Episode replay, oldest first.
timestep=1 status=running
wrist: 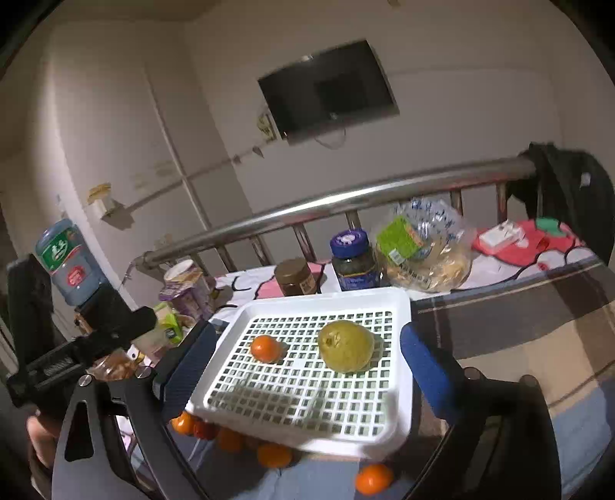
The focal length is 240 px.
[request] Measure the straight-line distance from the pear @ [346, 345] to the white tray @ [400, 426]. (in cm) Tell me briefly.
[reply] 11.1 cm
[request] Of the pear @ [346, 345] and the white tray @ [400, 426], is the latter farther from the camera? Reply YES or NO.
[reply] NO
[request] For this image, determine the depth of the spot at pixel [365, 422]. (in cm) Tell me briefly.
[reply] 21.0 cm from the camera.
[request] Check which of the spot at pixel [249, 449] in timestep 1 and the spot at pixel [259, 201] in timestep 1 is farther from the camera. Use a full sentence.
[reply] The farther one is the spot at pixel [259, 201] in timestep 1.
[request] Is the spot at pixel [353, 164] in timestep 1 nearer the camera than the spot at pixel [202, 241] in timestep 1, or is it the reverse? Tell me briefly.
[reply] The spot at pixel [202, 241] in timestep 1 is nearer.
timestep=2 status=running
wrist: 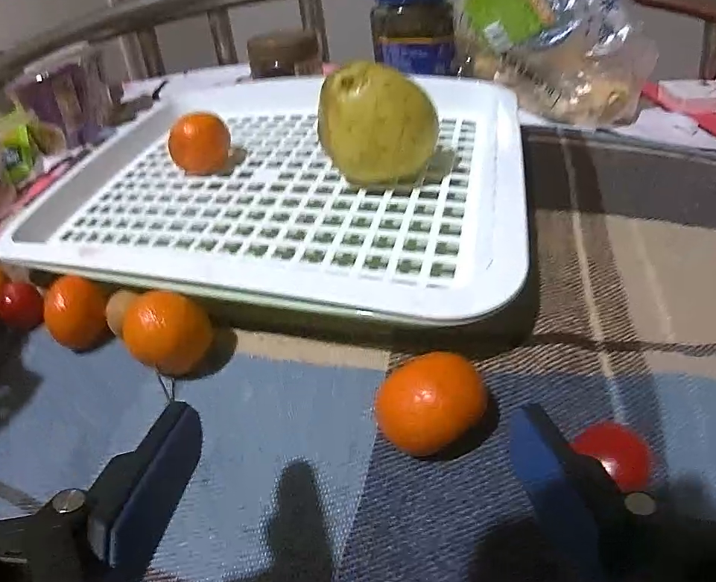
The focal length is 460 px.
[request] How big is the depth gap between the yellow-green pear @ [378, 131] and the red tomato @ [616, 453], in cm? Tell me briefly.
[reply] Looks like 10.8 cm.
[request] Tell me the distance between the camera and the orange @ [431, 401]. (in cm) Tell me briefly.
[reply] It's about 13.6 cm away.
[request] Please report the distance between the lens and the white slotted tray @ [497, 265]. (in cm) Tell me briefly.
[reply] Estimated at 17.0 cm.
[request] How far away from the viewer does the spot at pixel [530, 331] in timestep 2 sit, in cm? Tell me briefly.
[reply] It's about 18.8 cm away.
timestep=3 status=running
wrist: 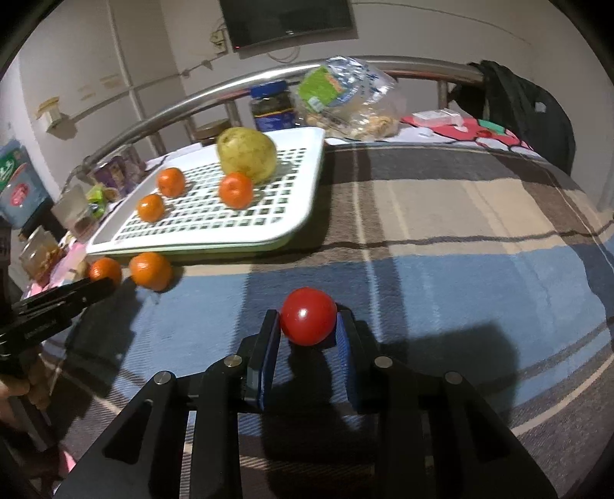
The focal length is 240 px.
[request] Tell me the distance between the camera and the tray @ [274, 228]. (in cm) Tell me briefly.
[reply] About 16.1 cm from the camera.
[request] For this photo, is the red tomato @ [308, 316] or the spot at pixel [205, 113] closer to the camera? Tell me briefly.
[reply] The red tomato @ [308, 316] is nearer the lens.
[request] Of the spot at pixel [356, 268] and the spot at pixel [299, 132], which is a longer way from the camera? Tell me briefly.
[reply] Farther: the spot at pixel [299, 132]
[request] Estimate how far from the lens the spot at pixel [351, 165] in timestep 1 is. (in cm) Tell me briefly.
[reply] Close to 147.0 cm.
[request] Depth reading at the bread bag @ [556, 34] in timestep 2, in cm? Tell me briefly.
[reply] Around 30.7 cm.
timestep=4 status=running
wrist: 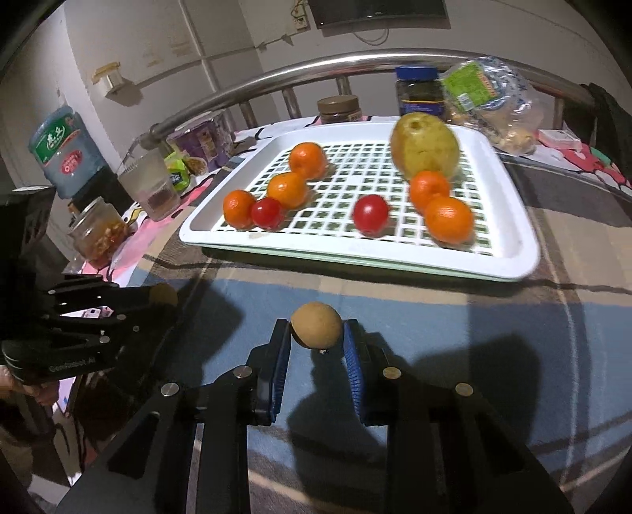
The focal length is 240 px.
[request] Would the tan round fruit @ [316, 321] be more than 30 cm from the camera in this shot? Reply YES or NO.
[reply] NO
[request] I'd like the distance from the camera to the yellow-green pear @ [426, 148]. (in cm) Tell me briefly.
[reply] 16.9 cm, roughly.
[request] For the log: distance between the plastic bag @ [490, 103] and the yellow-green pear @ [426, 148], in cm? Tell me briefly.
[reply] Looks like 21.3 cm.
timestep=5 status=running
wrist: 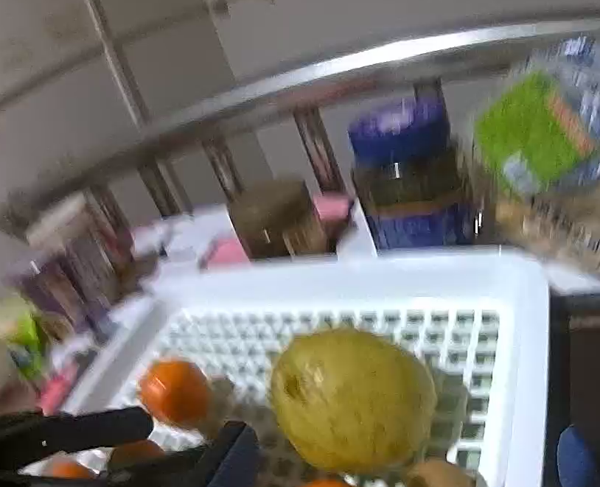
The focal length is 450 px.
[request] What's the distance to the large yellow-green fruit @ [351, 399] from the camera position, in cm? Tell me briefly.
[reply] Estimated at 15.9 cm.
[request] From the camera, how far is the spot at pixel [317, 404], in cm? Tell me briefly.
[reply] Roughly 16.1 cm.
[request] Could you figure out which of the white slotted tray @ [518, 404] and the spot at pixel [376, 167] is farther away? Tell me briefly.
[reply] The more distant is the spot at pixel [376, 167].
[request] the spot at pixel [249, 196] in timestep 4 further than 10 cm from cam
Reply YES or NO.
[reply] YES
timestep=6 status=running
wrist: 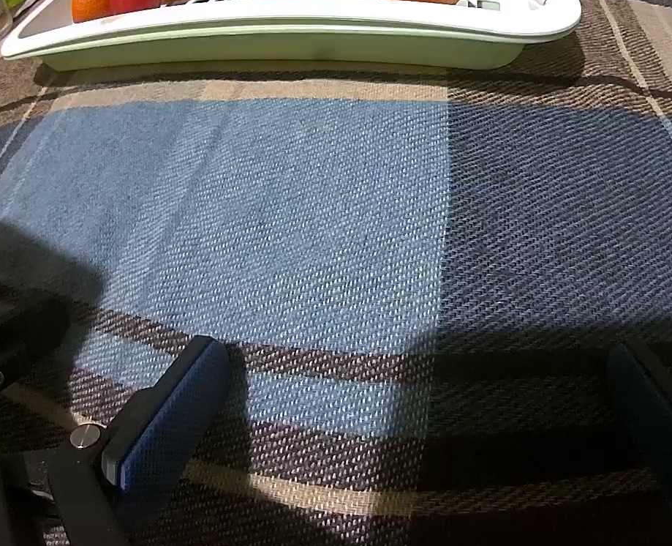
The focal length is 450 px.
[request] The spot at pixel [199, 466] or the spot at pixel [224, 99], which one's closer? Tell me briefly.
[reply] The spot at pixel [199, 466], it seems.
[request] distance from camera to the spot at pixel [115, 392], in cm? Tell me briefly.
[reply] About 11.8 cm.
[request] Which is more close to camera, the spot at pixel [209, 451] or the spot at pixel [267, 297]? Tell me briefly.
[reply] The nearer one is the spot at pixel [209, 451].
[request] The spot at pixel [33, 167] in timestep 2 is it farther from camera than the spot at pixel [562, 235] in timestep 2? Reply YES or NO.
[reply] YES
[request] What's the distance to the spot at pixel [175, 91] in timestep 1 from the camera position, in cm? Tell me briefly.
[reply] Roughly 114.3 cm from the viewpoint.
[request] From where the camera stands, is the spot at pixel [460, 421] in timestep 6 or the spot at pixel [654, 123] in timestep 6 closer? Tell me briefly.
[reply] Should be the spot at pixel [460, 421] in timestep 6.
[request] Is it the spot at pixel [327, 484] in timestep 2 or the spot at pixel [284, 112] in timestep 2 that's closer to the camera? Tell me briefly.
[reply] The spot at pixel [327, 484] in timestep 2 is nearer.
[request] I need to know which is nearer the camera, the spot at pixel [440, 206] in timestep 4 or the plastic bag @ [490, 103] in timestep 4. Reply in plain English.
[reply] The spot at pixel [440, 206] in timestep 4, by the look of it.
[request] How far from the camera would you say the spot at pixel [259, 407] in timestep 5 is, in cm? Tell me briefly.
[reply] I'd say 25.7 cm.
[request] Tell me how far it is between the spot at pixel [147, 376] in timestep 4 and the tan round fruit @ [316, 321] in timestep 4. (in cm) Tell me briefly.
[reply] Around 16.7 cm, point to point.
